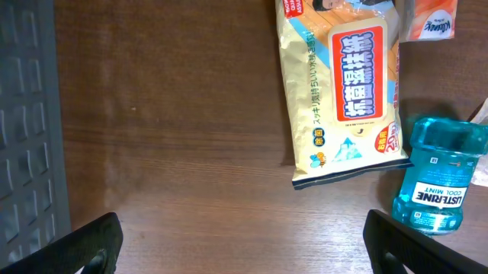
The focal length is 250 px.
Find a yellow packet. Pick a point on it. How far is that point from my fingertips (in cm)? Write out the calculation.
Where the fingertips would meet: at (241, 225), depth ≈ 9.5 cm
Yellow packet: at (338, 33), depth ≈ 23.0 cm
Ahead = object depth - fingertip depth = 23.0 - 9.5 = 13.5 cm
Right of the fingertips ≈ 8.9 cm
Down from the fingertips ≈ -13.1 cm
Total distance = √(ahead² + right² + down²) = √(13.5² + 8.9² + (-13.1)²) = 20.8 cm
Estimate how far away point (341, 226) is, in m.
0.318
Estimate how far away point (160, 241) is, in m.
0.309
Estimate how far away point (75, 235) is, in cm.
7.3
